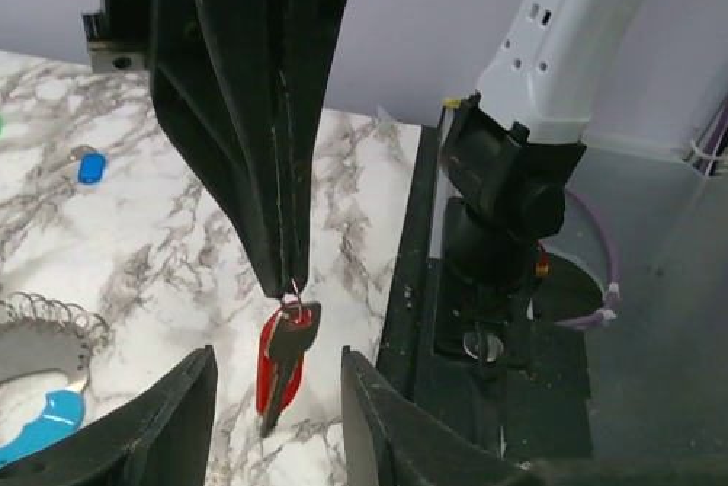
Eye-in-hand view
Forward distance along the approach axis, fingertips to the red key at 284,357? Estimated 0.024 m.
